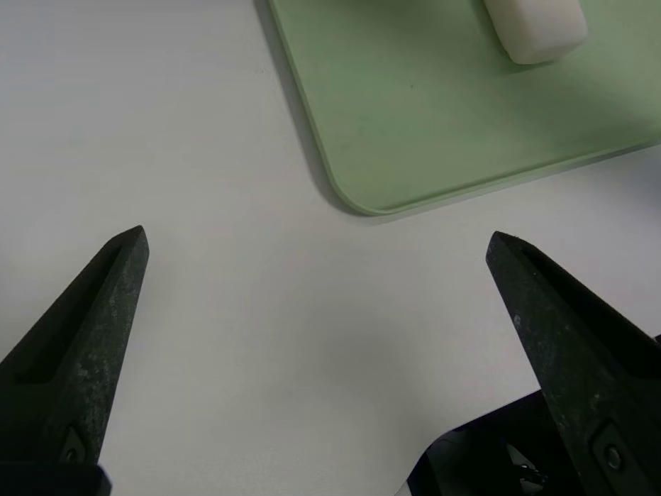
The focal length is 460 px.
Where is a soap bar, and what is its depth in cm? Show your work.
Pixel: (532, 28)
Opposite edges: (496, 32), (587, 32)
Size in the image = 587 - 496 = 91 px
Real size: about 6.7 cm
Distance from the camera = focal length * real size / size in the image = 460 * 6.7 / 91 = 33.9 cm
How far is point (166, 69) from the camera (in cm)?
28.8
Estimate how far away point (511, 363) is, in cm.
30.7
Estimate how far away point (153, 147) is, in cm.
27.7
